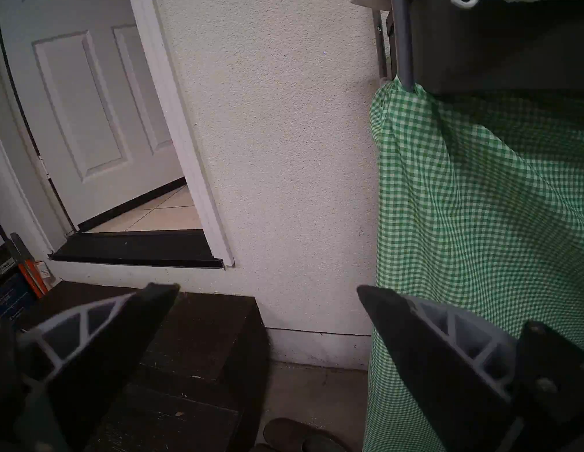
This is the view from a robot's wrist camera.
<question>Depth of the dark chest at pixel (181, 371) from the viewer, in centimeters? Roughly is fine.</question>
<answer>Approximately 64 cm</answer>
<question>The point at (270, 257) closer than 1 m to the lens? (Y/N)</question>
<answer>Y</answer>
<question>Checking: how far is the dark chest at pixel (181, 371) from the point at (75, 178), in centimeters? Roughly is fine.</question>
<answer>Approximately 95 cm</answer>
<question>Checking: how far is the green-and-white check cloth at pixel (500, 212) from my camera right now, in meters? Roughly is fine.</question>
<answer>Approximately 0.25 m</answer>
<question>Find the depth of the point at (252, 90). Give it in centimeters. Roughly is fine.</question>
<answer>Approximately 54 cm</answer>
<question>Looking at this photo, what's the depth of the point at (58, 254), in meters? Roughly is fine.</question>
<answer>Approximately 1.00 m</answer>
